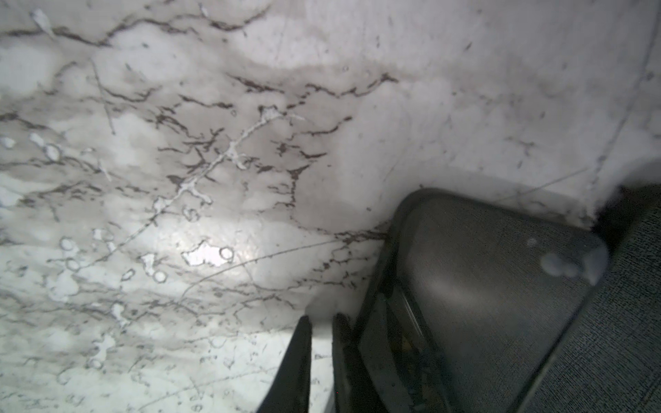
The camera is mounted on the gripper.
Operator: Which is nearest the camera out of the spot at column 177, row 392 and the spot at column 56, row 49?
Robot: That's the spot at column 56, row 49.
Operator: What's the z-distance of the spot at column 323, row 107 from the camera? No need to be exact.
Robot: Close to 0.07m.
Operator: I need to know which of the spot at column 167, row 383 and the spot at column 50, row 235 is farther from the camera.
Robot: The spot at column 167, row 383 is the more distant one.
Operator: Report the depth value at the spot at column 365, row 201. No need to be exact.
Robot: Looks like 0.08m.
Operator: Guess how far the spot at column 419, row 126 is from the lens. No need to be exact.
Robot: I'd say 0.07m.
